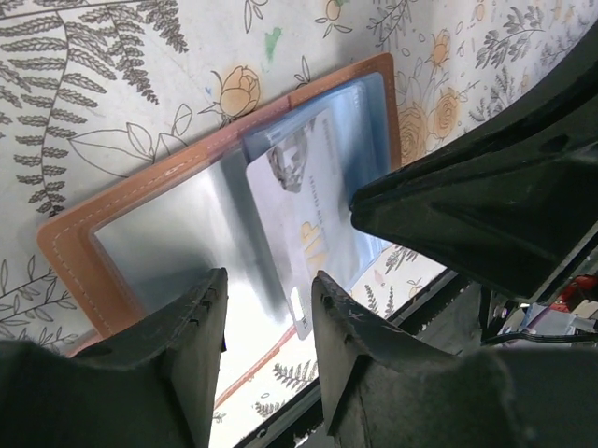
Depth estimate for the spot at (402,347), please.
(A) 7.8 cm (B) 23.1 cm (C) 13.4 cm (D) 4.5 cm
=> A
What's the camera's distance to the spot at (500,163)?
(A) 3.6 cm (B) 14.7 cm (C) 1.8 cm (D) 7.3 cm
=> B
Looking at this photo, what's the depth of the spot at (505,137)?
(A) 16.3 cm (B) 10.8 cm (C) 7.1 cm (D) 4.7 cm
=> A
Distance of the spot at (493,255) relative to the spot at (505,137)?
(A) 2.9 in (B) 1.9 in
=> B
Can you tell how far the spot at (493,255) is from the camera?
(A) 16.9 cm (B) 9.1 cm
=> A
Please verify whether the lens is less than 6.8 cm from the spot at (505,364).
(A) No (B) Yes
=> B
